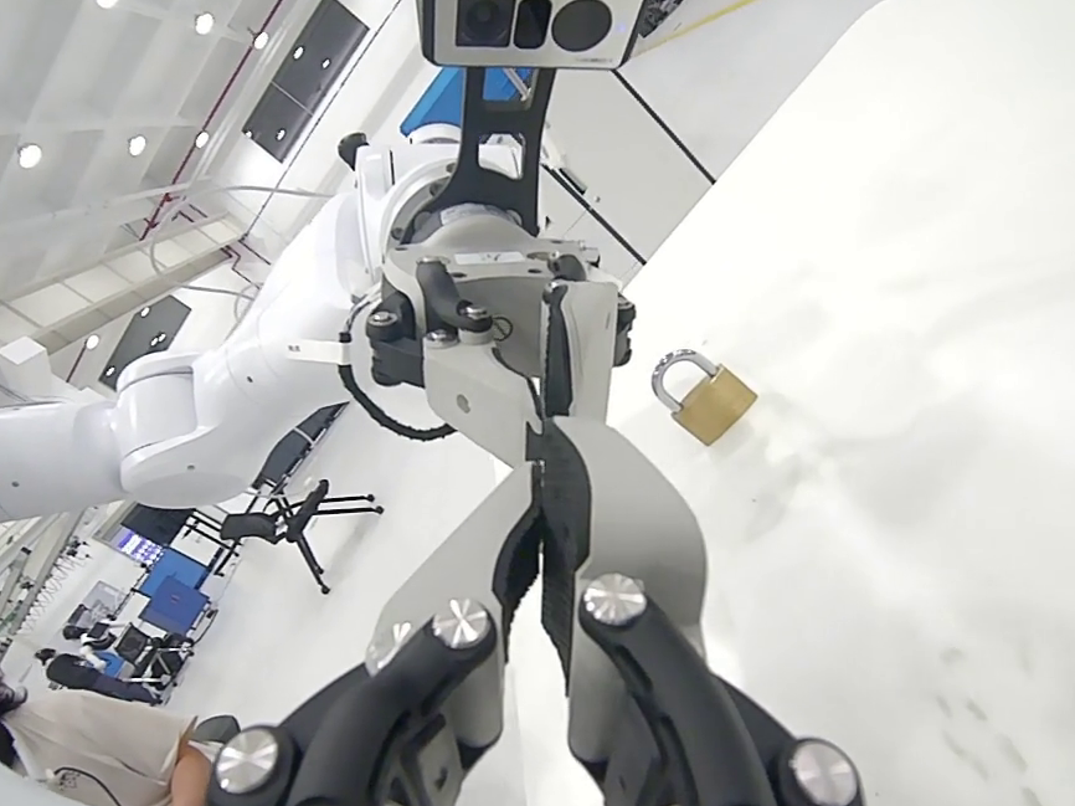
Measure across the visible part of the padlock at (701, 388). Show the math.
True size ≈ 4.2 cm
Endpoints: (673, 417), (723, 366)
Size in the image = √((723 − 673)² + (417 − 366)²) = 71 px
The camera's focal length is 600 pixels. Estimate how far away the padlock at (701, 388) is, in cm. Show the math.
Distance from the camera = focal length × true size ÷ size in the image = 600 × 4.2 ÷ 71 = 35.5 cm
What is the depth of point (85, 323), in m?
5.55
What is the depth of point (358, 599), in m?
3.15
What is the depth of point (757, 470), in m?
0.33
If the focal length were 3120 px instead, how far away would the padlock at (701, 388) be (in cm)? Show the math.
Distance from the camera = focal length × true size ÷ size in the image = 3120 × 4.2 ÷ 71 = 184.6 cm
